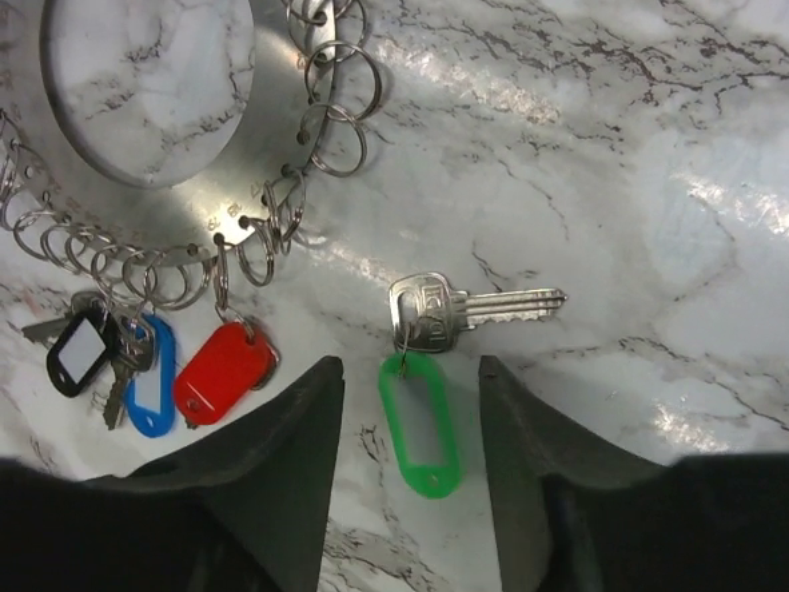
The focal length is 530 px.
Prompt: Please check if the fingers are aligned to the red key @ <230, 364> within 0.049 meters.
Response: no

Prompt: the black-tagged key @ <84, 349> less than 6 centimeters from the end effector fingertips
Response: no

